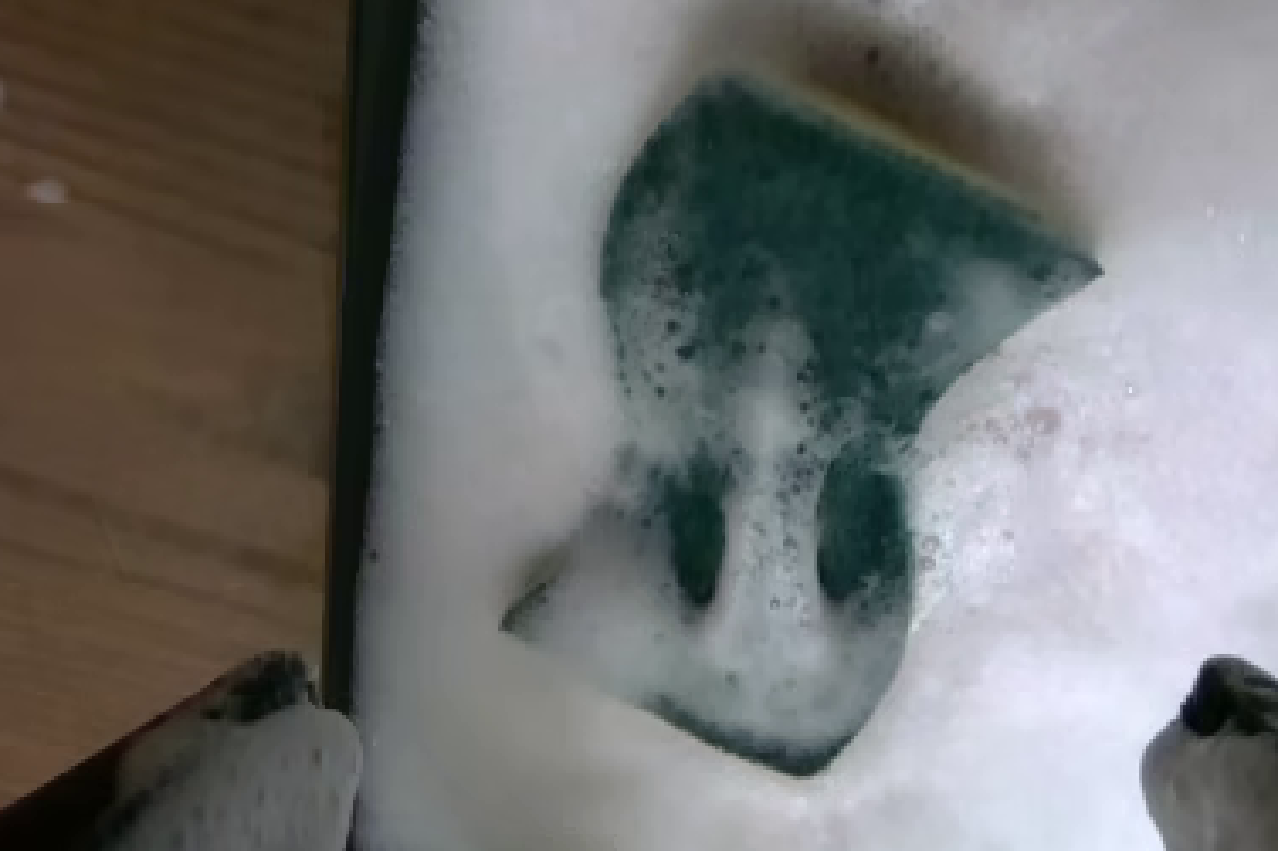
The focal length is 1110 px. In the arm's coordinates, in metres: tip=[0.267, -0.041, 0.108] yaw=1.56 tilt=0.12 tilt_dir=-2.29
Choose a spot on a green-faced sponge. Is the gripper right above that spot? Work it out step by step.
Green-faced sponge: pixel (794, 449)
Going straight down, the gripper lands at: (798, 329)
Error right in the image ≈ 0.000 m
Error up in the image ≈ -0.023 m
Image right, in the arm's axes = (cos(yaw), sin(yaw)) = (cos(1.56), sin(1.56)) = (0.011, 1.000)
Image up, in the arm's axes = (-sin(yaw), cos(yaw)) = (-1.000, 0.011)
Move = error right · image right + error up · image up = 0.000 · (0.011, 1.000) + (-0.023) · (-1.000, 0.011) = (0.023, 0.000) m
Goal = tip + move = (0.267, -0.041) + (0.023, 0.000) = (0.290, -0.041) m
Distance to move = √(0.023² + 0.000²) = 0.023 m
Lined up (within 0.02 m)? 0.023 ≥ 0.02, so no
